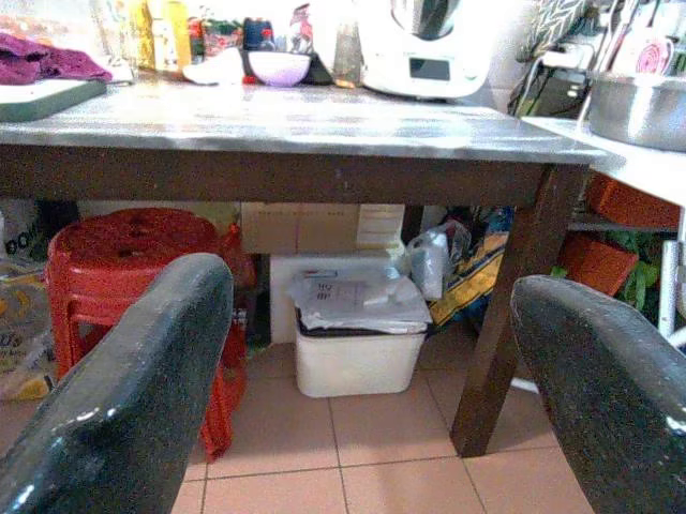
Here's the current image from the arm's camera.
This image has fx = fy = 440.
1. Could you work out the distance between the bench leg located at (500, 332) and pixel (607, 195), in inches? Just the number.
23.7
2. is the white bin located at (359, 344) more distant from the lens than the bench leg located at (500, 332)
yep
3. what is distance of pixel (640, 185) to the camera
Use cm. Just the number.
61.4
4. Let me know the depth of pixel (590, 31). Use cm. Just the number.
95.4
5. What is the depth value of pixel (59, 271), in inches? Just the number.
28.6
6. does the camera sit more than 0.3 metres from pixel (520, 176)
yep
